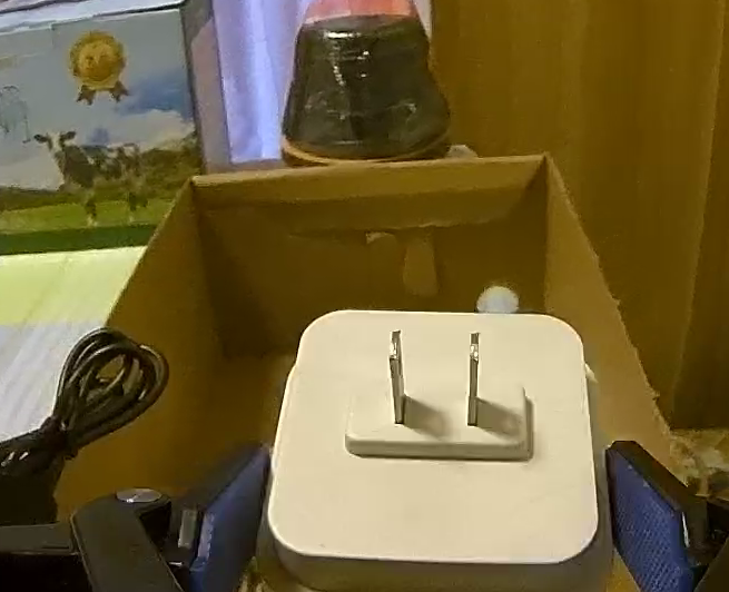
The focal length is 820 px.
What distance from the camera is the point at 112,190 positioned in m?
0.654

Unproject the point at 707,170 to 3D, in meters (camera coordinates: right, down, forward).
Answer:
(0.368, -0.134, 0.840)

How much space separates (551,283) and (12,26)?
450mm

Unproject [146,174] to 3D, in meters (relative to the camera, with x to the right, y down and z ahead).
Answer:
(-0.175, -0.096, 0.647)

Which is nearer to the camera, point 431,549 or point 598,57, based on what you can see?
point 431,549

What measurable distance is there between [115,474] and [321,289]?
0.682 feet

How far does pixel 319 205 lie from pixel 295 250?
0.034m

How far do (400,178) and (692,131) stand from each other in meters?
0.489

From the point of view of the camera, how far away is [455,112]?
31.48 inches

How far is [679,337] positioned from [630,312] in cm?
8.1

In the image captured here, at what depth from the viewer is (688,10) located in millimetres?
748

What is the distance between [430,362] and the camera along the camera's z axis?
0.452 ft

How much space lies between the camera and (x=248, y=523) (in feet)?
0.399

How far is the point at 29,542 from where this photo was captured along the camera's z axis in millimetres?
87

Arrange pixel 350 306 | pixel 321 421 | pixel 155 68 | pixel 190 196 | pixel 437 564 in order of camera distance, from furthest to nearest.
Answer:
pixel 155 68 > pixel 350 306 > pixel 190 196 > pixel 321 421 > pixel 437 564

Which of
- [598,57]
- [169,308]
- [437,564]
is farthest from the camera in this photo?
[598,57]

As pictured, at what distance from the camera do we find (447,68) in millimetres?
777

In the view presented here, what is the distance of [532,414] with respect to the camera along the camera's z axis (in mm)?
131

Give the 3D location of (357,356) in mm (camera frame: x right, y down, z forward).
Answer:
(-1, 10, 142)

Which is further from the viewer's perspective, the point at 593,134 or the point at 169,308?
the point at 593,134

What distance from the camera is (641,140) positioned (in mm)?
820

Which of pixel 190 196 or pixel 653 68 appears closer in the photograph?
pixel 190 196

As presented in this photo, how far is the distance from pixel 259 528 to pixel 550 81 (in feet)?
2.401
